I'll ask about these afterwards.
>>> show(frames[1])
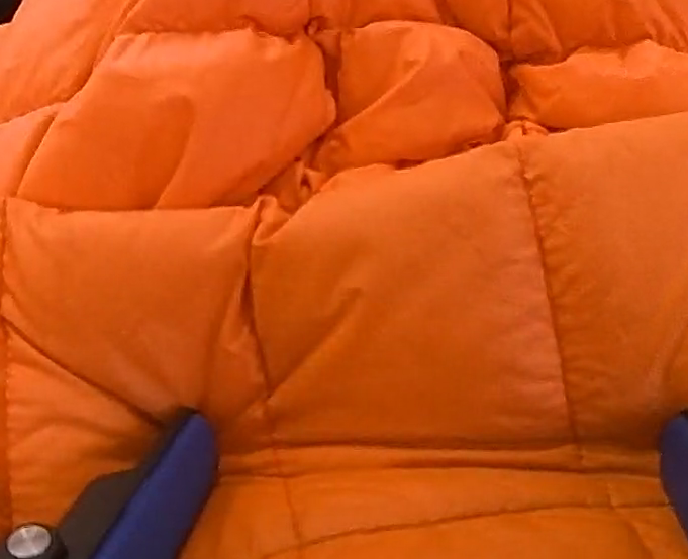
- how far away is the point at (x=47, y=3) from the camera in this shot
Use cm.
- 14.6 centimetres
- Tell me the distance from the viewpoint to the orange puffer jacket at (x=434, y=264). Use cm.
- 10.2 centimetres
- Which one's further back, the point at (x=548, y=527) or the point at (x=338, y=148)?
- The point at (x=338, y=148)
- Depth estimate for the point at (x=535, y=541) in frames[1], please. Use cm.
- 9.0 centimetres
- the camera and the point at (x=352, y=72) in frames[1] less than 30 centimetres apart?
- Yes
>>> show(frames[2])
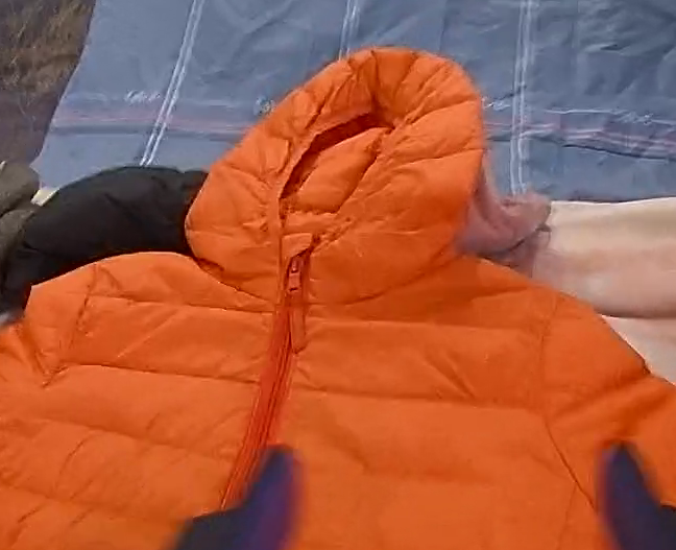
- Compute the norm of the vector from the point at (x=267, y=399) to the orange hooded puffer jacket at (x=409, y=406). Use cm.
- 8.6 centimetres
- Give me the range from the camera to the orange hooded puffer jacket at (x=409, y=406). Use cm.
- 35.8 centimetres
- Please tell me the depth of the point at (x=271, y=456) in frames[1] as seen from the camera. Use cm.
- 10.9 centimetres
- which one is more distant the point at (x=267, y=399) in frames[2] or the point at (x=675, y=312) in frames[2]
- The point at (x=675, y=312) in frames[2]
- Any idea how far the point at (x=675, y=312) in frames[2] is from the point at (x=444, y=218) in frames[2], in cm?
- 31.2 centimetres
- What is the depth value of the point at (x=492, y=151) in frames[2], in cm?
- 97.0 centimetres
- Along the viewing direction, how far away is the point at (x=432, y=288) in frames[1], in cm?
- 10.2 centimetres
